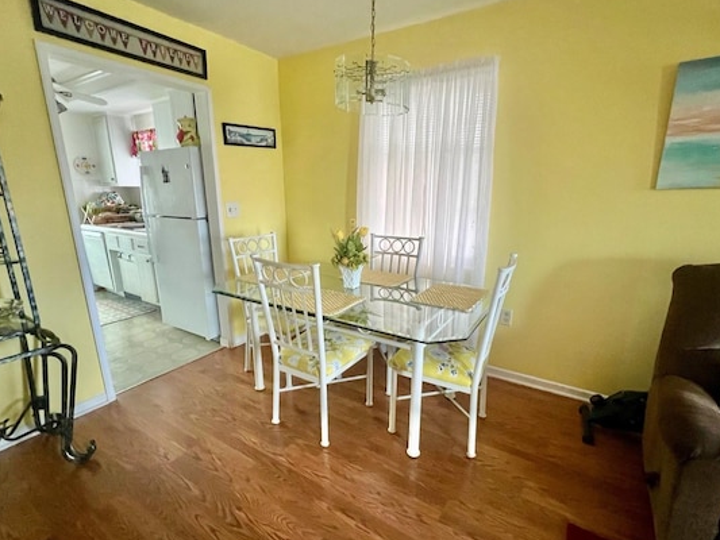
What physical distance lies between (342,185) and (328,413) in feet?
6.02

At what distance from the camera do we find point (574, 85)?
2.03m

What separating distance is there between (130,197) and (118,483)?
457 centimetres

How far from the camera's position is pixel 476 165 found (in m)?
2.34

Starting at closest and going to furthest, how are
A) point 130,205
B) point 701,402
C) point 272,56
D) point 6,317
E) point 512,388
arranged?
point 701,402
point 6,317
point 512,388
point 272,56
point 130,205

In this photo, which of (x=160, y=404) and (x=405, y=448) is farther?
(x=160, y=404)

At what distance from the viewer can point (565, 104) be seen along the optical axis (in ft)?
6.80

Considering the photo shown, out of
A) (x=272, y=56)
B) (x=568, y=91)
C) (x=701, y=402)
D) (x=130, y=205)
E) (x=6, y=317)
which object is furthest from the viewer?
(x=130, y=205)

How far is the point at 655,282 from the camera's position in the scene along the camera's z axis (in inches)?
77.4

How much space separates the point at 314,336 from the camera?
191cm

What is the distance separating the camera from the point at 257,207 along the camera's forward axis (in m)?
3.18

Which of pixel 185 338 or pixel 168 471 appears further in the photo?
pixel 185 338

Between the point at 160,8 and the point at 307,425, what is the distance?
2.75 metres

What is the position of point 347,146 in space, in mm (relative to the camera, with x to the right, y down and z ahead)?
(-96, -1019, 2947)

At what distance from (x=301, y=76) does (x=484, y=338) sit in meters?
2.66

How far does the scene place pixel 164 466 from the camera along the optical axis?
178cm

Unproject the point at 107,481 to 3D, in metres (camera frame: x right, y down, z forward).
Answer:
(-1.21, 1.01, 1.69)

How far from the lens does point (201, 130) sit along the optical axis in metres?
2.76

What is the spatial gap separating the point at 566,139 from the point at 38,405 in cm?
335

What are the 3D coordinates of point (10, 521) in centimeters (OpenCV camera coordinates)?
(-148, 107, 150)

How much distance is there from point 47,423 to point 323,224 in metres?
2.25

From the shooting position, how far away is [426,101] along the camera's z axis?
245cm
